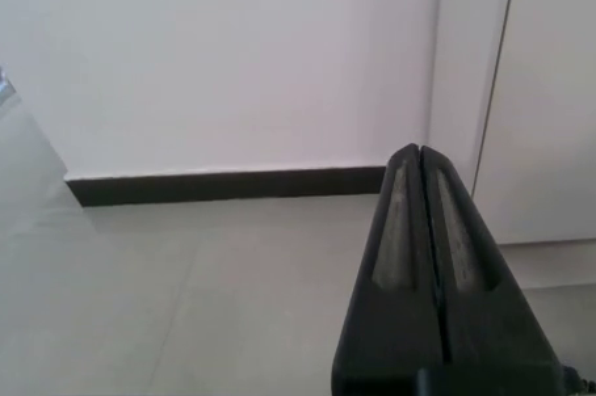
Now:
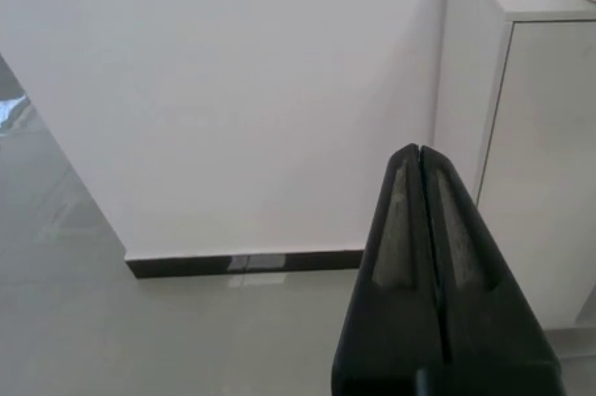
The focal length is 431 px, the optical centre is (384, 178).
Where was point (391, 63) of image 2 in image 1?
out of view
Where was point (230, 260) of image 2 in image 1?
[192, 181]
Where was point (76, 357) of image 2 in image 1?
out of view
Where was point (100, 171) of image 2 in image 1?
[17, 50]
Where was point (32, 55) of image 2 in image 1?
out of view
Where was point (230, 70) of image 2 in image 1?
out of view
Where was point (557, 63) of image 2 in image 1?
out of view
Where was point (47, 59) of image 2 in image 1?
out of view
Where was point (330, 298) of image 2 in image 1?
[314, 221]
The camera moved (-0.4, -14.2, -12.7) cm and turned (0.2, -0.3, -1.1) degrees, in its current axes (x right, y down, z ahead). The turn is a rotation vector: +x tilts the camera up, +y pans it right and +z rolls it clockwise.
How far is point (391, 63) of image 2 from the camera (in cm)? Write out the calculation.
Match in image 1: out of view, so can't triangulate
Depth by eye ≈ 54.1 cm
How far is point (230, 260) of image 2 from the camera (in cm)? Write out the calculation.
Match in image 1: (192, 181)
Lens distortion: small
Corrected for the turn = (192, 181) rotated by (-0.2, 0.3, 1.1) degrees = (195, 179)
Parallax in y = 179 − 260 = -81 px
Pixels from centre = 179 − 178 = 1 px
Depth = (focal length × move down − pixels from centre × move ahead) / parallax = (431 × (-14.2) − 1 × (-12.7)) / (-81) = (-6120.2 − (-12.7)) / (-81) = -6107.5 / (-81) = 75.4 cm
